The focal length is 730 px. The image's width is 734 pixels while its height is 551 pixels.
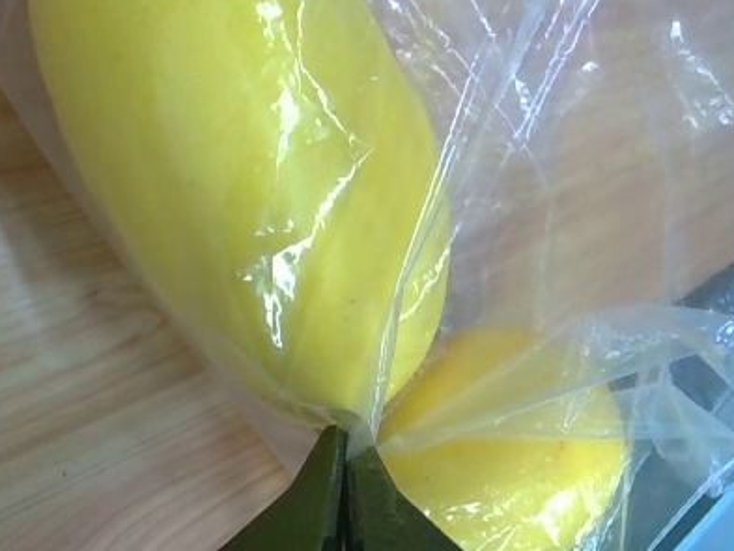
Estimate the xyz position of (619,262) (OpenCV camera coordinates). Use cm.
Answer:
(9.4, -0.4, 27.6)

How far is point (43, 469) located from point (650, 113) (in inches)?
9.39

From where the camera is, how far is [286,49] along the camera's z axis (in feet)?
0.41

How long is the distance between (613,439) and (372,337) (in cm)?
8.2

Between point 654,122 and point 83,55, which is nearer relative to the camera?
point 83,55

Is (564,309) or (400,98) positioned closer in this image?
(400,98)

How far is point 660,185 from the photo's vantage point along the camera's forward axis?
0.29 m

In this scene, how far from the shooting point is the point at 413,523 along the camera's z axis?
92mm

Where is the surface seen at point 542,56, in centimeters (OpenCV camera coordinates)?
(5.4, -6.6, 23.1)

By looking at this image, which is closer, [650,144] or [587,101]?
[587,101]

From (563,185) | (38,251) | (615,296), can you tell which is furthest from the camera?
(615,296)

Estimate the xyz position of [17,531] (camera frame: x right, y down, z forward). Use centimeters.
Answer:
(-7.3, 5.3, 14.4)

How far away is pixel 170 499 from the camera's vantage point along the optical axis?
0.17 meters

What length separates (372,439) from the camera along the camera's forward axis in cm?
13.8

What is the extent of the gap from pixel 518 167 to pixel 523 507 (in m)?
0.11

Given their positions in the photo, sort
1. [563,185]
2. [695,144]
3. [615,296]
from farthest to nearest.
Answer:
[695,144] → [615,296] → [563,185]

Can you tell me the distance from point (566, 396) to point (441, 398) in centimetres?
3.7

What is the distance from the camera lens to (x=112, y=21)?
0.384ft

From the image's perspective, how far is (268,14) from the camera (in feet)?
0.40

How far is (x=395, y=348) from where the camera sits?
5.61 inches

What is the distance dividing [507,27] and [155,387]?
142mm

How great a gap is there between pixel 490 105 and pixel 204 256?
120mm

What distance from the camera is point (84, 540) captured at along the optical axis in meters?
0.15
